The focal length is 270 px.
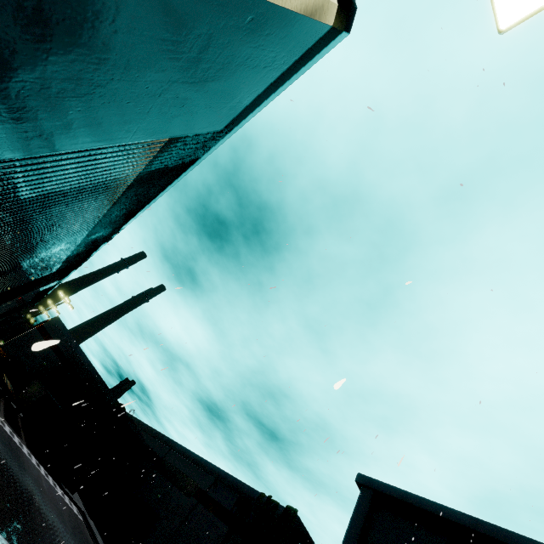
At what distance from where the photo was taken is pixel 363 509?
2072 cm

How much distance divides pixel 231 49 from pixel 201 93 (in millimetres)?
273

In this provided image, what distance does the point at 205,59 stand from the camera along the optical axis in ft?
3.41

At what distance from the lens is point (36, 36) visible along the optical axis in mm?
655

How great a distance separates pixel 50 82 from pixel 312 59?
44.3 inches

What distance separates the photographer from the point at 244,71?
126cm

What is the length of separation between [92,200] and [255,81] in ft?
7.40

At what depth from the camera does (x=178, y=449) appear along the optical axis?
3612cm

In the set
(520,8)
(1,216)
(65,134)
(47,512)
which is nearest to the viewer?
(65,134)

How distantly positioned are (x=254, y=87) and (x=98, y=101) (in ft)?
2.69

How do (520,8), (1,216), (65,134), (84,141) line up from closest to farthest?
(65,134), (84,141), (1,216), (520,8)

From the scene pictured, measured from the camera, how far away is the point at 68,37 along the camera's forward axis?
0.70m

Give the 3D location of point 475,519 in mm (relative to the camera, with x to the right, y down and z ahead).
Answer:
(12887, 15685, 17219)

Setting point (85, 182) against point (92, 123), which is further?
point (85, 182)

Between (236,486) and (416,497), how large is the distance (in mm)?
16686

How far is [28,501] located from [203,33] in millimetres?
27008

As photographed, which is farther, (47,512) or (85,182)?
(47,512)

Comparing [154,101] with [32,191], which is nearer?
[154,101]

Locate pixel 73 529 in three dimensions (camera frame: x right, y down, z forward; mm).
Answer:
(-16372, 21210, 22438)

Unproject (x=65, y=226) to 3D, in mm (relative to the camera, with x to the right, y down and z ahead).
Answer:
(-2488, -547, 3270)

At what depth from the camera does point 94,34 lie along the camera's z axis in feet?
2.37

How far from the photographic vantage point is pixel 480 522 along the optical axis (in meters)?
17.0

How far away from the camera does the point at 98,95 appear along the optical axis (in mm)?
958
